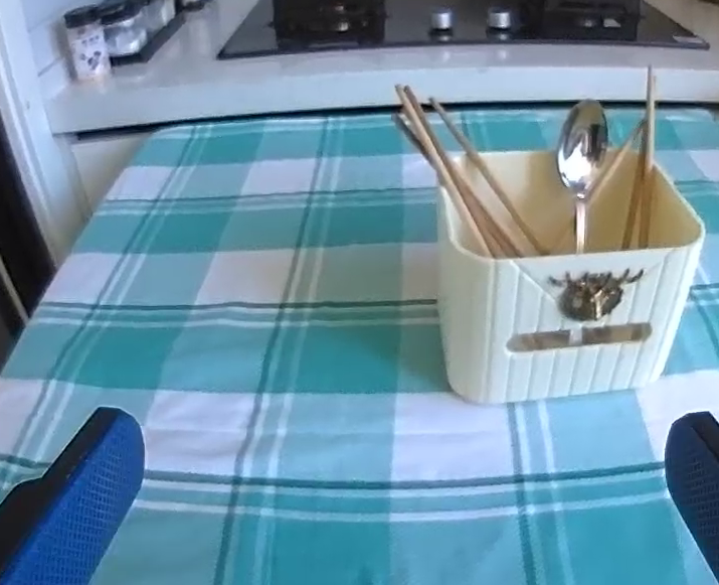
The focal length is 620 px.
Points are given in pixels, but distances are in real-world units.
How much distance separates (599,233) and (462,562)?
251mm

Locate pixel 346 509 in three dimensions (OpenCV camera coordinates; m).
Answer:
(-0.009, 0.133, 0.364)

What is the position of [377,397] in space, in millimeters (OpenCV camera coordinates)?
(12, 73, 433)

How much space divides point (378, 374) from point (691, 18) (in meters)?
0.939

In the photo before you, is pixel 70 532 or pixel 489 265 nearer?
pixel 70 532

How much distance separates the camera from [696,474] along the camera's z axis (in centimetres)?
9.5

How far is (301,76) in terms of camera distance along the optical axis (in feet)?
2.528

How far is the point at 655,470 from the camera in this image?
0.358 m

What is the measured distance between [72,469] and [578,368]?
0.358 m

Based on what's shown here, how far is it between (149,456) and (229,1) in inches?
41.10

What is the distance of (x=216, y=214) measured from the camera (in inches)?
24.83

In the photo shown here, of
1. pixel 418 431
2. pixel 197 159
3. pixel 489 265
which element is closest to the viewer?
pixel 489 265

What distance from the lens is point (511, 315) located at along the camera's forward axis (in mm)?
362

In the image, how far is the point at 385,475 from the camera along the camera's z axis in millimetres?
382

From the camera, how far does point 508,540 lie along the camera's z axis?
336 millimetres

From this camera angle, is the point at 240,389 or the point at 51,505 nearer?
the point at 51,505

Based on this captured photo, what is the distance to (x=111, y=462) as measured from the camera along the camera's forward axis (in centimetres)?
10.2
